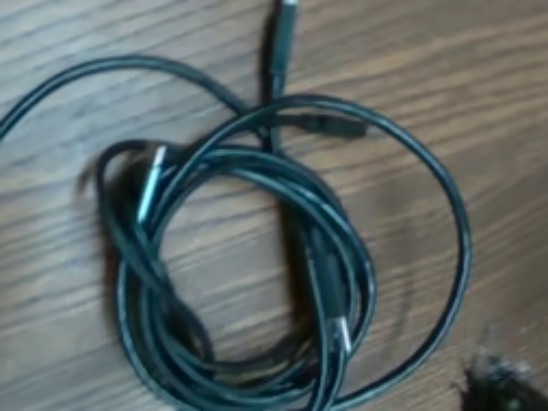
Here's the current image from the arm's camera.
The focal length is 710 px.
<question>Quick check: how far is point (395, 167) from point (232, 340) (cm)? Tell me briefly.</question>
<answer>Measured in 3D, the distance from point (395, 167) to point (232, 340) is 10.4 cm.</answer>
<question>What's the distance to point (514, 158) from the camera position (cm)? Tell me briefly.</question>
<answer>Point (514, 158) is at a depth of 34.3 cm.</answer>
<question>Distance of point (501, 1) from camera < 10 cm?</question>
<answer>no</answer>
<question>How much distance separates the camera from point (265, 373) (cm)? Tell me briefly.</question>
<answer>Point (265, 373) sits 29.4 cm from the camera.</answer>
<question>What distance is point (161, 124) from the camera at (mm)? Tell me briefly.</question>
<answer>In this image, the depth of point (161, 124) is roughly 278 mm.</answer>
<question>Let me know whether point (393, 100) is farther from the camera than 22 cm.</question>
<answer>yes</answer>
